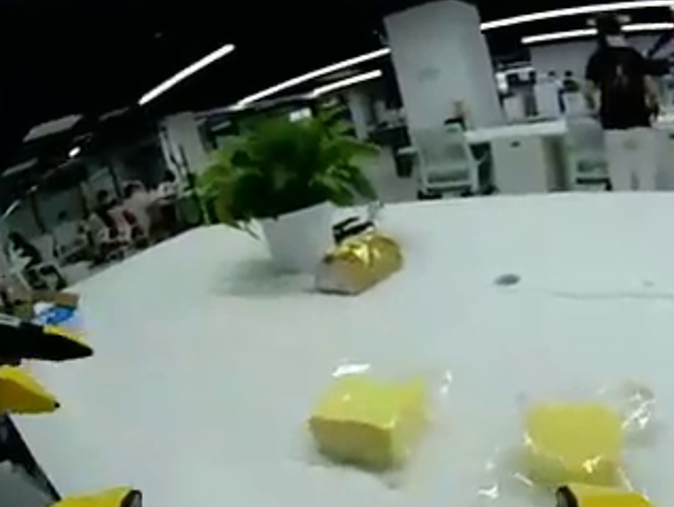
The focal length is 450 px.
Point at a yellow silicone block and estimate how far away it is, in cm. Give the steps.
Position in the image: (367, 423)
Endpoints: (310, 415), (422, 426)
Span in pixels = √((422 - 310)² + (426 - 415)²) = 113 px
Physical span ≈ 9.6 cm
Depth = focal length × physical span / span in pixels = 450 × 9.6 / 113 = 38.2 cm
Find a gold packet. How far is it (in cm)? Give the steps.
Position in the image: (367, 257)
Endpoints: (317, 289), (395, 240)
Span in pixels = √((395 - 317)² + (289 - 240)²) = 92 px
Physical span ≈ 16.2 cm
Depth = focal length × physical span / span in pixels = 450 × 16.2 / 92 = 79.2 cm
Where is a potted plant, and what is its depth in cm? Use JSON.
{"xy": [287, 172], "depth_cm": 80.6}
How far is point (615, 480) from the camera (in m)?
0.231
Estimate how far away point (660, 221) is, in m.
0.708
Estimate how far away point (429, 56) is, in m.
4.937
